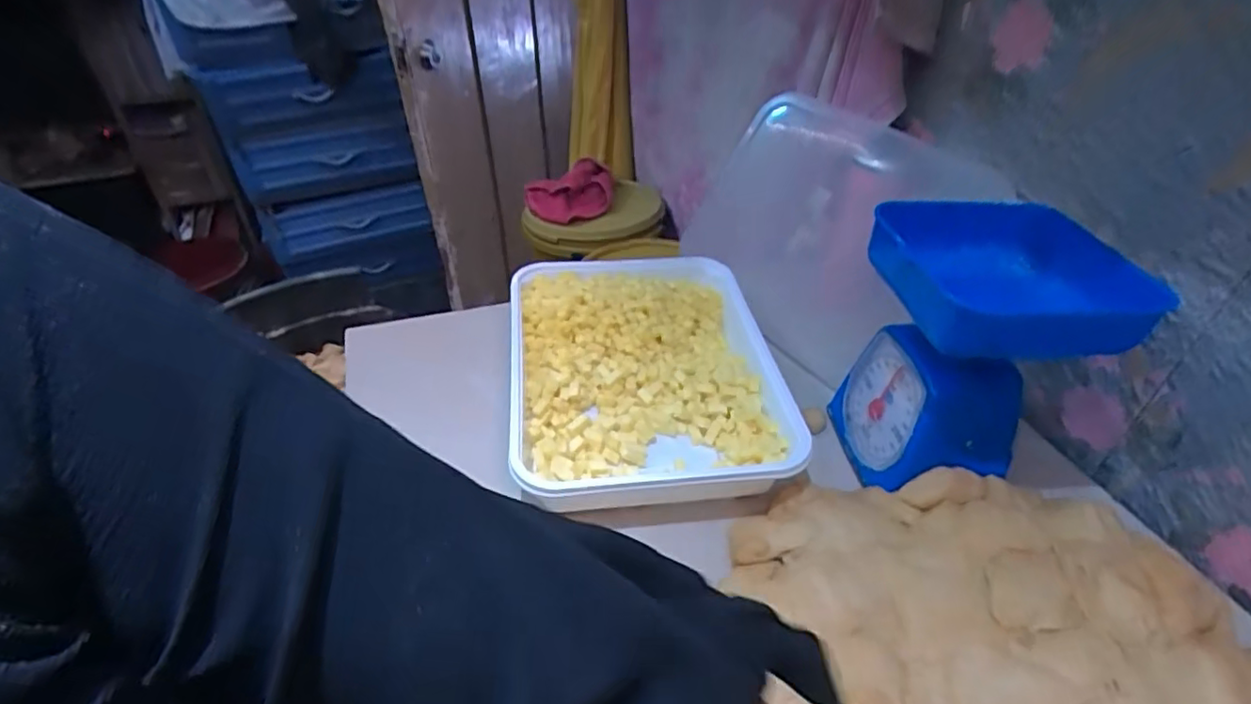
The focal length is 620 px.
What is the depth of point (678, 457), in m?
0.543
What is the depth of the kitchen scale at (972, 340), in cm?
48.0
